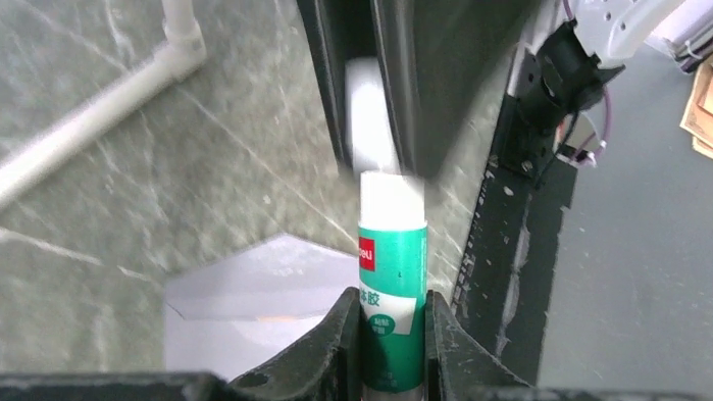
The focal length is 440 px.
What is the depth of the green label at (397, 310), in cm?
12.5
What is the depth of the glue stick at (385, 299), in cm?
12.4
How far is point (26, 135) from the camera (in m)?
0.41
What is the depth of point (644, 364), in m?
0.54
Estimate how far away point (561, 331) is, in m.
0.52
